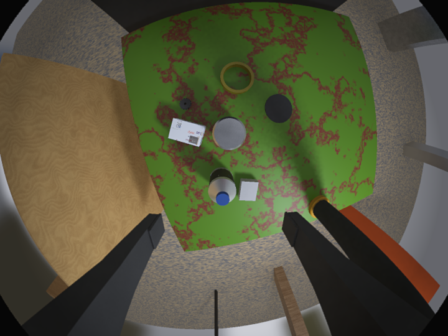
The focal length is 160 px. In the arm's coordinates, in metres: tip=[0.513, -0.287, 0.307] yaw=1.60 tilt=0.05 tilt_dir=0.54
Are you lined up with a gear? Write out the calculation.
Gear: pixel (187, 104)
Where the gripper would land: (219, 143)
Gap right in the picture ≈ -0.085 m
Gap up in the picture ≈ 0.116 m
Picture right, in the arm's axes = (cos(yaw), sin(yaw)) = (cos(1.60), sin(1.60)) = (-0.029, 1.000)
Picture up, in the arm's axes = (-sin(yaw), cos(yaw)) = (-1.000, -0.029)
Move = gap right × picture right + gap up × picture up = -0.085 × (-0.029, 1.000) + 0.116 × (-1.000, -0.029) = (-0.114, -0.088) m
New position = tip + move = (0.513, -0.287) + (-0.114, -0.088) = (0.399, -0.375) m
Distance to move = √((-0.114)² + (-0.088)²) = 0.144 m
Lined up (within 0.02 m)? 0.144 ≥ 0.02, so no
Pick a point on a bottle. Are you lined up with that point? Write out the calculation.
Bottle: pixel (221, 186)
Where the gripper would land: (219, 143)
Gap right in the picture ≈ 0.004 m
Gap up in the picture ≈ -0.082 m
Picture right, in the arm's axes = (cos(yaw), sin(yaw)) = (cos(1.60), sin(1.60)) = (-0.029, 1.000)
Picture up, in the arm's axes = (-sin(yaw), cos(yaw)) = (-1.000, -0.029)
Move = gap right × picture right + gap up × picture up = 0.004 × (-0.029, 1.000) + (-0.082) × (-1.000, -0.029) = (0.082, 0.006) m
New position = tip + move = (0.513, -0.287) + (0.082, 0.006) = (0.595, -0.281) m
Distance to move = √(0.082² + 0.006²) = 0.082 m
Lined up (within 0.02 m)? 0.082 ≥ 0.02, so no
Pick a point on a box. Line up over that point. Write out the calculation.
Box: pixel (186, 132)
Where the gripper would land: (219, 143)
Gap right in the picture ≈ -0.081 m
Gap up in the picture ≈ 0.040 m
Picture right, in the arm's axes = (cos(yaw), sin(yaw)) = (cos(1.60), sin(1.60)) = (-0.029, 1.000)
Picture up, in the arm's axes = (-sin(yaw), cos(yaw)) = (-1.000, -0.029)
Move = gap right × picture right + gap up × picture up = -0.081 × (-0.029, 1.000) + 0.040 × (-1.000, -0.029) = (-0.038, -0.082) m
New position = tip + move = (0.513, -0.287) + (-0.038, -0.082) = (0.475, -0.369) m
Distance to move = √((-0.038)² + (-0.082)²) = 0.090 m
Lined up before the move (within 0.02 m)? 0.090 ≥ 0.02, so no
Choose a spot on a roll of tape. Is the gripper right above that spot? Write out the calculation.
Roll of tape: pixel (240, 66)
Where the gripper would land: (219, 143)
Gap right in the picture ≈ 0.062 m
Gap up in the picture ≈ 0.224 m
Picture right, in the arm's axes = (cos(yaw), sin(yaw)) = (cos(1.60), sin(1.60)) = (-0.029, 1.000)
Picture up, in the arm's axes = (-sin(yaw), cos(yaw)) = (-1.000, -0.029)
Move = gap right × picture right + gap up × picture up = 0.062 × (-0.029, 1.000) + 0.224 × (-1.000, -0.029) = (-0.226, 0.056) m
New position = tip + move = (0.513, -0.287) + (-0.226, 0.056) = (0.287, -0.231) m
Distance to move = √((-0.226)² + 0.056²) = 0.233 m
Lined up (within 0.02 m)? 0.233 ≥ 0.02, so no
